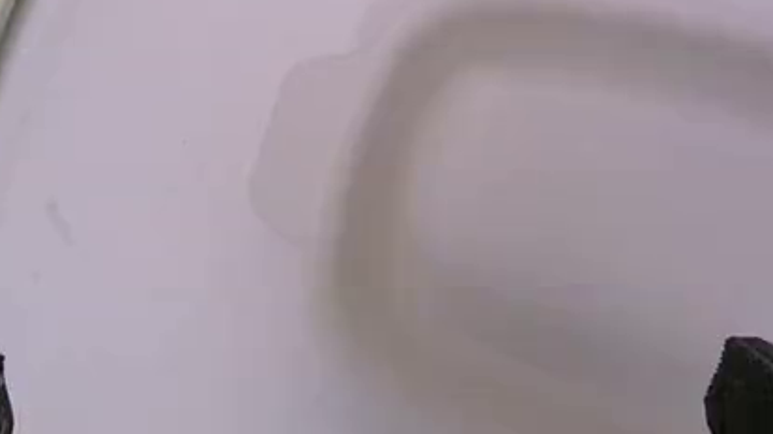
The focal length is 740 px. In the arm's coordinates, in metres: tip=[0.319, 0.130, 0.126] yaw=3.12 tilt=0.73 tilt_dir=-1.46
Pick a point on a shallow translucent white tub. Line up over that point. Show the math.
Shallow translucent white tub: at (601, 202)
Going straight down, the gripper lands at: (425, 345)
Gap right in the image ≈ 0.062 m
Gap up in the image ≈ 0.046 m
Image right, in the arm's axes = (cos(yaw), sin(yaw)) = (cos(3.12), sin(3.12)) = (-1.000, 0.022)
Image up, in the arm's axes = (-sin(yaw), cos(yaw)) = (-0.022, -1.000)
Move = gap right · image right + gap up · image up = 0.062 · (-1.000, 0.022) + 0.046 · (-0.022, -1.000) = (-0.063, -0.045) m
Target = tip + move = (0.319, 0.130) + (-0.063, -0.045) = (0.256, 0.085) m
Distance to move = √((-0.063)² + (-0.045)²) = 0.077 m
Lined up to begin with (within 0.02 m)? 0.077 ≥ 0.02, so no
